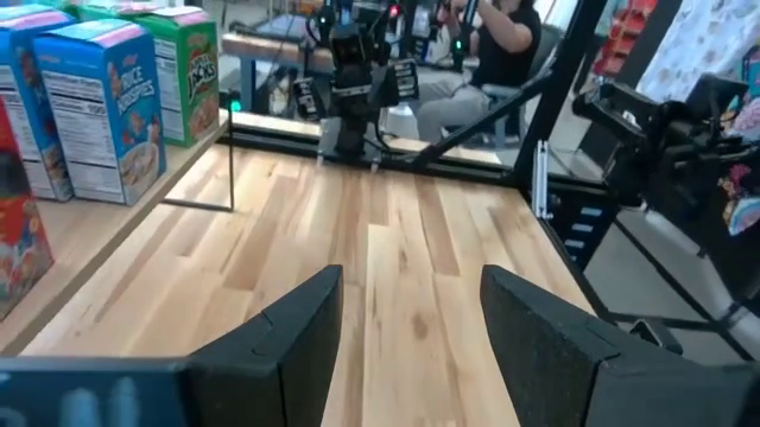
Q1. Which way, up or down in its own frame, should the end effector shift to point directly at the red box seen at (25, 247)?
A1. down

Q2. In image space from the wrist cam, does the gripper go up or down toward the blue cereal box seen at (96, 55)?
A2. up

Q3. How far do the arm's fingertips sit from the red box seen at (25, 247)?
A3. 0.237 metres

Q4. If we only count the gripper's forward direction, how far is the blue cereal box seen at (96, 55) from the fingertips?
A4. 0.167 metres

